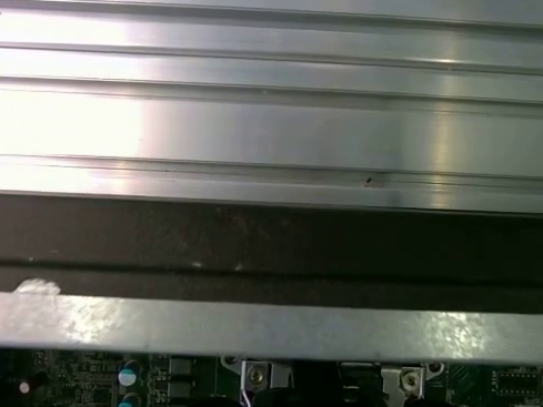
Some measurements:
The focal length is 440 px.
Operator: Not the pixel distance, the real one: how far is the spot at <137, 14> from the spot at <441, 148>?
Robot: 172 millimetres
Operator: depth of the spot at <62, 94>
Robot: 224 millimetres
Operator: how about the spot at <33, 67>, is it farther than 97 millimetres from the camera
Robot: Yes
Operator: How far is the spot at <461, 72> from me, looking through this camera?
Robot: 226 millimetres
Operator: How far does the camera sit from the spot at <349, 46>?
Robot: 223 millimetres
